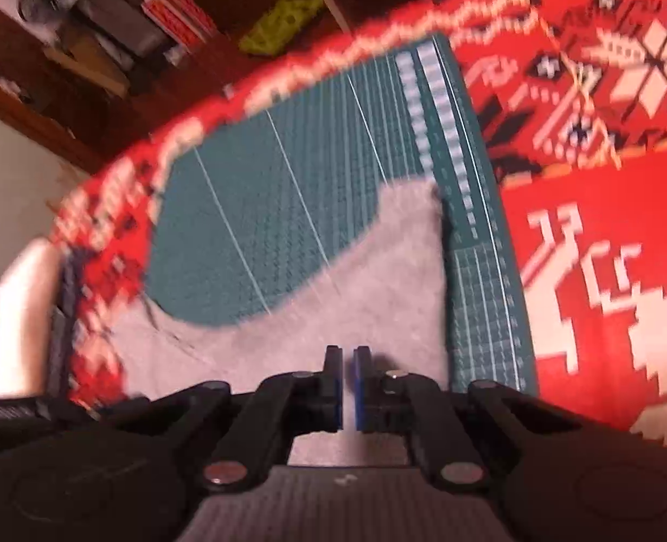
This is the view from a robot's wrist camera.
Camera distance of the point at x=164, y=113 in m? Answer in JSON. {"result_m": 1.69}
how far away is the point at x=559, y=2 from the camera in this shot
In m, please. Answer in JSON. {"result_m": 0.22}
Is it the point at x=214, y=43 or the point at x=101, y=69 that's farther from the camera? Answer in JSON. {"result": "point at x=101, y=69"}
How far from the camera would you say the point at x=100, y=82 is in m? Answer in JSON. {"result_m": 2.05}
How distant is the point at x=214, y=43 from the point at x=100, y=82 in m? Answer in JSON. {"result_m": 0.97}
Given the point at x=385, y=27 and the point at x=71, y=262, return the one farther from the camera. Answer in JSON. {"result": "point at x=71, y=262"}
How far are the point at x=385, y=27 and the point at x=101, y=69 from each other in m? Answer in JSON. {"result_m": 2.55}
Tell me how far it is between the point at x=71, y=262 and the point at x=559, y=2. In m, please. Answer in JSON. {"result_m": 0.56}
